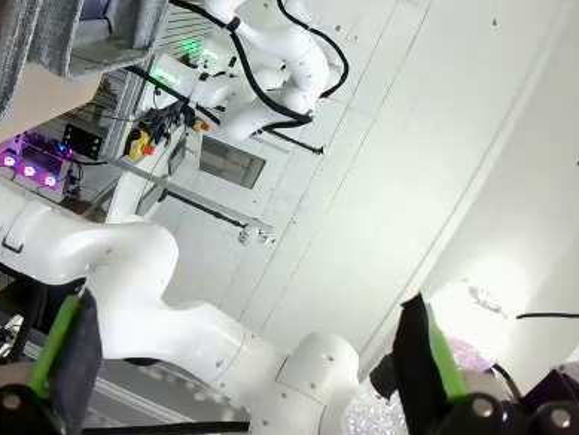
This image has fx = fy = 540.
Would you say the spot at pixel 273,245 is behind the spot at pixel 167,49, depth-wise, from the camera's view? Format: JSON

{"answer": true}

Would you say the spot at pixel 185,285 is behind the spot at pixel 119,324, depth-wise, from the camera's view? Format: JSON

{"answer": true}

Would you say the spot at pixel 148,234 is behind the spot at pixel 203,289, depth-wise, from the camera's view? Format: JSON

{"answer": false}

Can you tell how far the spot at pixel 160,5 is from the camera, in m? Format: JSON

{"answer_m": 0.74}

